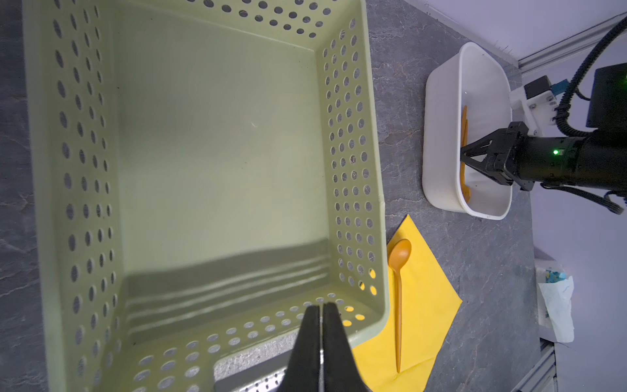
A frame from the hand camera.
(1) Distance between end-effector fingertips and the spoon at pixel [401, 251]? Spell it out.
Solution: Two hundred fifty millimetres
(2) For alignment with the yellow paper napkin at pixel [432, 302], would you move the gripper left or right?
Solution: Right
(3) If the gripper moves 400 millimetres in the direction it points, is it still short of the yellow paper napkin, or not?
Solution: No
